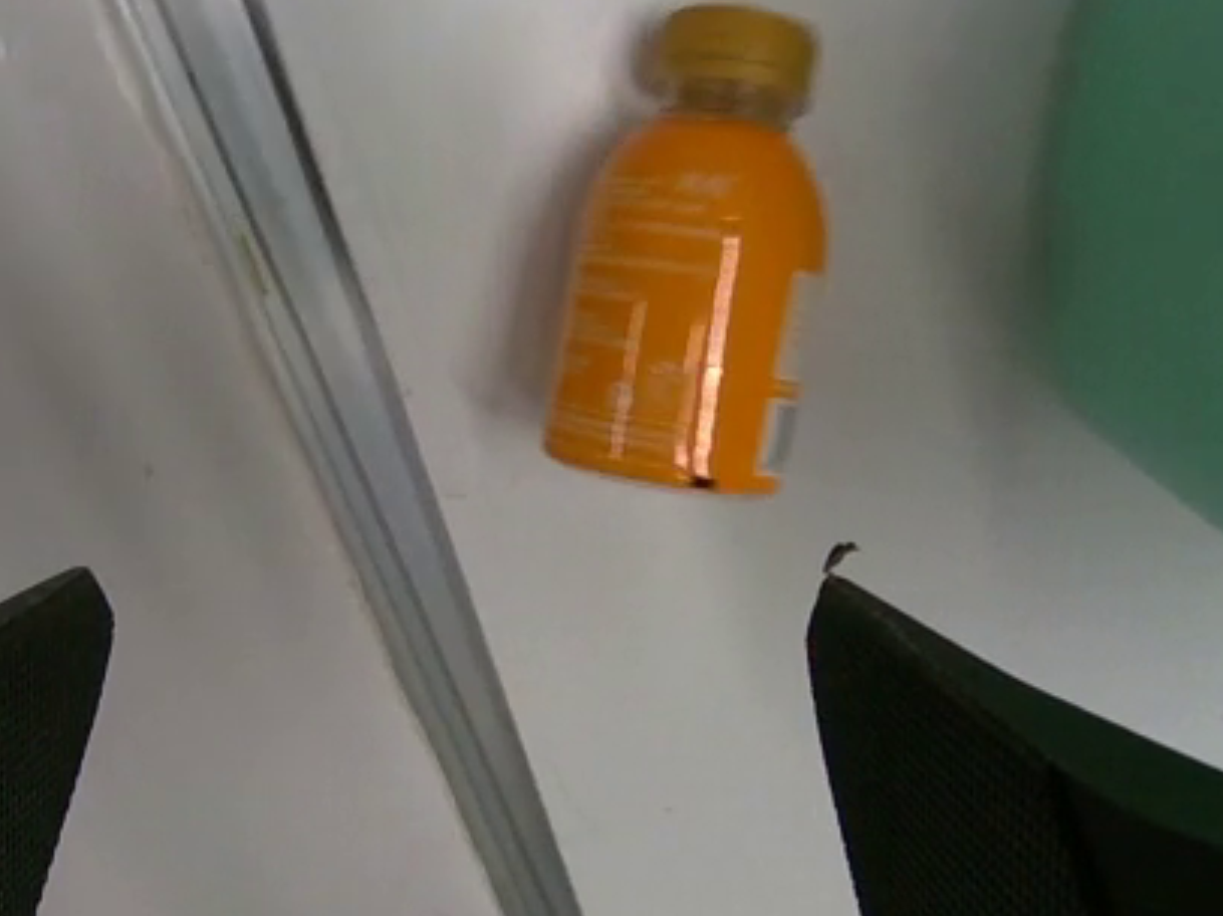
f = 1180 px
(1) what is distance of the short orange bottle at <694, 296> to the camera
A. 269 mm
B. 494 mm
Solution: A. 269 mm
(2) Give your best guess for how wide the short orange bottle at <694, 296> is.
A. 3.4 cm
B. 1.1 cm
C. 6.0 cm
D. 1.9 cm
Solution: C. 6.0 cm
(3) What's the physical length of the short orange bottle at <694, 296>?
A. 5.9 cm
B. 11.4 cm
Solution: B. 11.4 cm
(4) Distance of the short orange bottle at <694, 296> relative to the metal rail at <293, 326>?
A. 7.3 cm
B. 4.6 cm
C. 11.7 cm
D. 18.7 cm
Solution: C. 11.7 cm
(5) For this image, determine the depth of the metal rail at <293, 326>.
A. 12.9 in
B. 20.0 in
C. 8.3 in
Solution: A. 12.9 in
